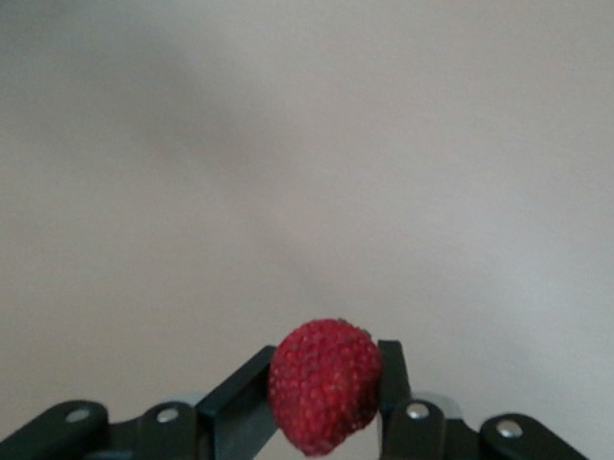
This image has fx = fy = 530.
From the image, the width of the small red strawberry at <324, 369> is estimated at 3.2 centimeters.
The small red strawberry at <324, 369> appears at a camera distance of 13.2 centimeters.
